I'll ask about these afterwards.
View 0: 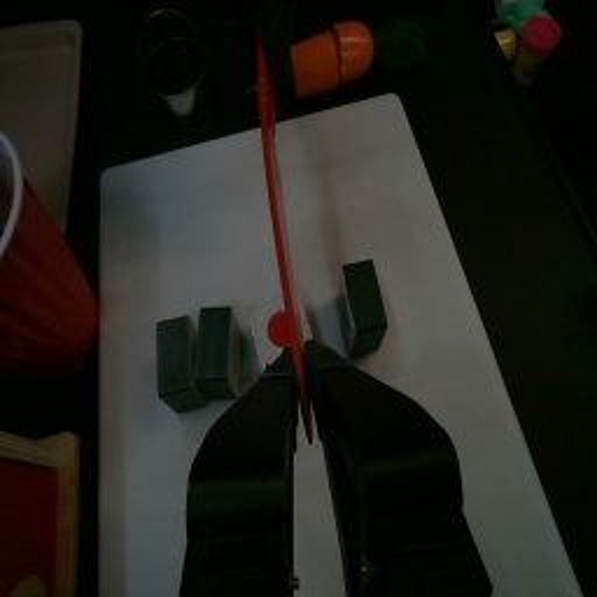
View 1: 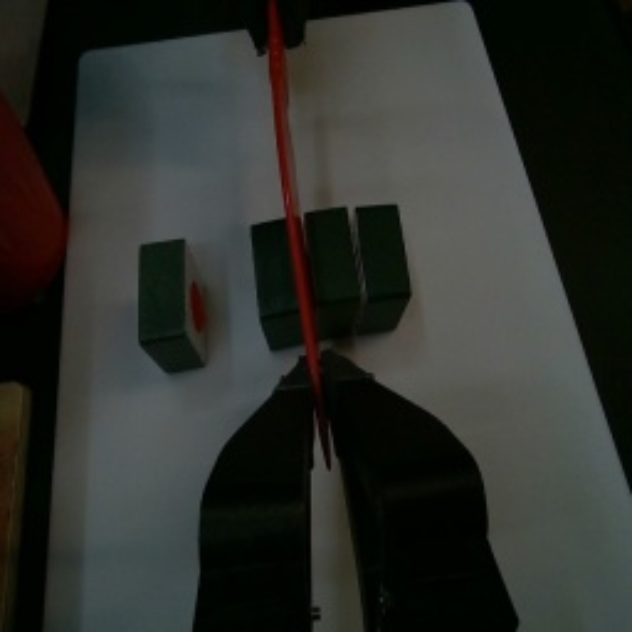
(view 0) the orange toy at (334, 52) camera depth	30.0 centimeters.
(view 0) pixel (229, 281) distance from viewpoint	25.0 centimeters.
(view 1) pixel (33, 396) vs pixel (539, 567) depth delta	2.3 centimeters.
